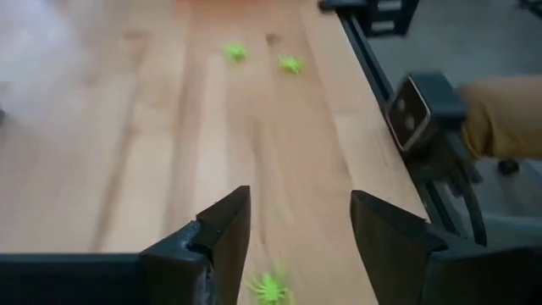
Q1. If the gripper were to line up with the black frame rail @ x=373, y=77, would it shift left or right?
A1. right

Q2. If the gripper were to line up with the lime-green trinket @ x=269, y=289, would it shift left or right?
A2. left

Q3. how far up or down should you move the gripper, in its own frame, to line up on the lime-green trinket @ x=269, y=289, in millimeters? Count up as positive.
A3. -69

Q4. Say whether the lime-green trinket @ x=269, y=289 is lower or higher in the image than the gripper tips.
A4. lower

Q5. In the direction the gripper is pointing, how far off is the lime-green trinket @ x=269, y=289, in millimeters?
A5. 23

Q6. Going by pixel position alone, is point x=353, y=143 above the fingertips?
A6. yes

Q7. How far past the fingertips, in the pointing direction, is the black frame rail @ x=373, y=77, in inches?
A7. 7.4

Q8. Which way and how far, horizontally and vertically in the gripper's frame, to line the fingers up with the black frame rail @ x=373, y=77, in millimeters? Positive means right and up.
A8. (89, 35)

